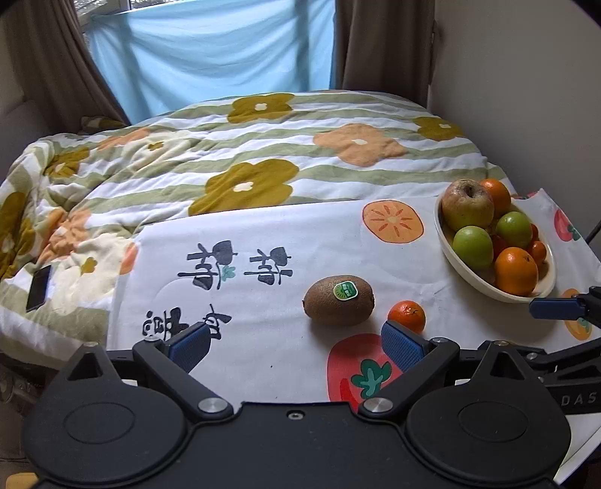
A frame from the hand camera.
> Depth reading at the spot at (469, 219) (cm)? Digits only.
28.4
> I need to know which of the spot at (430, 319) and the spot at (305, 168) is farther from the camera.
spot at (305, 168)
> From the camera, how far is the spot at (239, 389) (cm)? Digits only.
22.5
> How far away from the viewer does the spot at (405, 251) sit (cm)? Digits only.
31.7
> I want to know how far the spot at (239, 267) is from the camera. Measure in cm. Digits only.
30.9
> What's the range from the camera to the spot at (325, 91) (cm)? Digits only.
110.0
